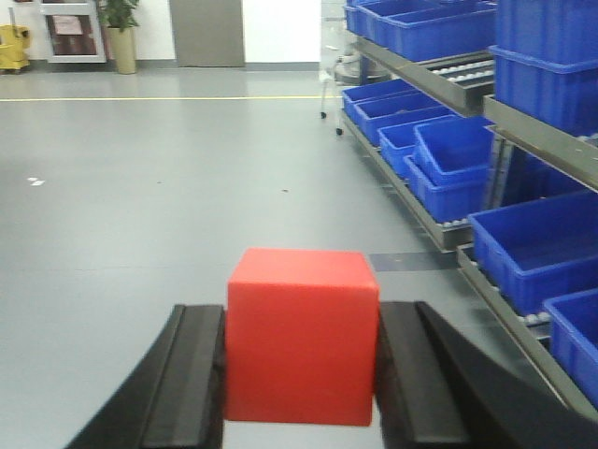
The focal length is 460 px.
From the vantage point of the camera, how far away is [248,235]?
2.11m

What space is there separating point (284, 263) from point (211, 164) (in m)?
2.86

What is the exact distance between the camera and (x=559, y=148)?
111.4cm

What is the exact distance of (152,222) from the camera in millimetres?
2219

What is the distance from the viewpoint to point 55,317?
63.23 inches

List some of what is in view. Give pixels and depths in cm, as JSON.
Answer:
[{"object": "shelf", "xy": [543, 141], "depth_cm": 117.3}, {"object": "bright red block", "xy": [301, 332], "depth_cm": 10.7}]

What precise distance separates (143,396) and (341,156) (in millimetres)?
2979

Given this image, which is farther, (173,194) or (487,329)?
(173,194)

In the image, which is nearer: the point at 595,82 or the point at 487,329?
the point at 595,82

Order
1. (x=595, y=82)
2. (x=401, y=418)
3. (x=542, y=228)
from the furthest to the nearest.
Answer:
(x=542, y=228) > (x=595, y=82) > (x=401, y=418)

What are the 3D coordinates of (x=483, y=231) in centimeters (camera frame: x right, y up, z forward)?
(56.8, -7.5, 142.6)

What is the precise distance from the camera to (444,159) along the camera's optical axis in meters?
1.97

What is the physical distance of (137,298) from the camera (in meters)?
1.69

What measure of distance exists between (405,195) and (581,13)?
1115 millimetres

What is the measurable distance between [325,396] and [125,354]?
150.1 cm

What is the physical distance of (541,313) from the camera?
1.28 metres

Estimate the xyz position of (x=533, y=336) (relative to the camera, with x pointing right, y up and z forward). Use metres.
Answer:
(0.607, -0.333, 1.201)

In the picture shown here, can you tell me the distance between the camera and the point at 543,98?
1.18 meters
